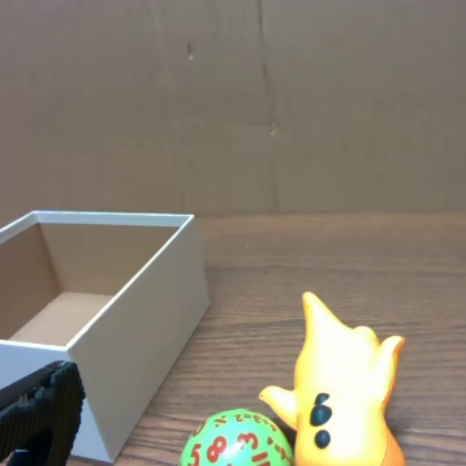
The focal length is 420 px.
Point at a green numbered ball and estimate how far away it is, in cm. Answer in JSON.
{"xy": [237, 440], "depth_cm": 21.9}
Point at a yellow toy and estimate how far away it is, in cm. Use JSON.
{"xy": [333, 408], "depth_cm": 23.6}
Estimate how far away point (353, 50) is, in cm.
52.8
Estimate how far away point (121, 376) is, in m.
0.29
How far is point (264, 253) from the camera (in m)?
0.54
